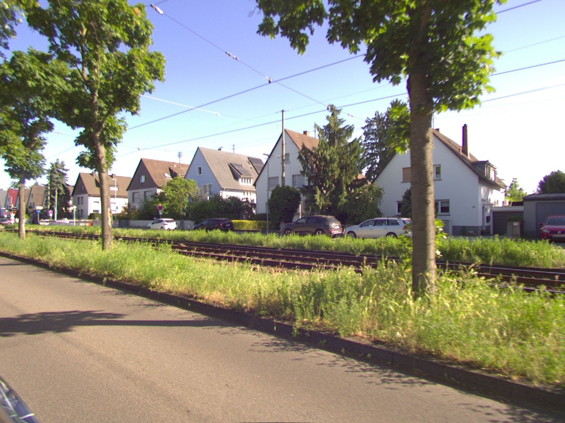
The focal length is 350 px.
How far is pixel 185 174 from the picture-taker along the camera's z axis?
208ft

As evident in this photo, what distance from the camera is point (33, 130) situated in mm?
18299

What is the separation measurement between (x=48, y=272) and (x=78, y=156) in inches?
140

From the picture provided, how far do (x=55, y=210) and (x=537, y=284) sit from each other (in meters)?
86.3

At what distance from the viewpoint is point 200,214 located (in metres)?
39.7

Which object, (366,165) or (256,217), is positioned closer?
(366,165)

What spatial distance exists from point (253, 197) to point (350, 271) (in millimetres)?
41167

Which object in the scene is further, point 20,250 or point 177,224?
point 177,224

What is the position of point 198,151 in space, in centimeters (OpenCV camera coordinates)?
(-1177, -825, 4950)

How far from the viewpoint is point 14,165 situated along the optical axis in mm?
17319

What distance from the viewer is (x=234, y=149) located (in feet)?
179

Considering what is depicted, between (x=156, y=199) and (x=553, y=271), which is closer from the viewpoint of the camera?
(x=553, y=271)

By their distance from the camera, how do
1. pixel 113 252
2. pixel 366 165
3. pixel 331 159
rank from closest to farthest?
pixel 113 252, pixel 331 159, pixel 366 165

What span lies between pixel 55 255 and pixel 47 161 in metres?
9.57

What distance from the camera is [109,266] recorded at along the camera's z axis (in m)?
8.41

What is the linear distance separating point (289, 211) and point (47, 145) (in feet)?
61.2

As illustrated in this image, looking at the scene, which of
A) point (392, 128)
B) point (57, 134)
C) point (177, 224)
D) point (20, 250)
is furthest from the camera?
point (177, 224)

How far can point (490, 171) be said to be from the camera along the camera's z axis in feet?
100.0

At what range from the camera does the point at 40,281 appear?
27.8 feet

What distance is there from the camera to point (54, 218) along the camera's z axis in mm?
74914

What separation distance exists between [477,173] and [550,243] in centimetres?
1803

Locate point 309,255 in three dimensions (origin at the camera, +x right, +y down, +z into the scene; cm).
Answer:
(116, 184, 1537)

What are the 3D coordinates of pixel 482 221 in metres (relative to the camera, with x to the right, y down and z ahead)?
(15.42, 0.76, 27.42)
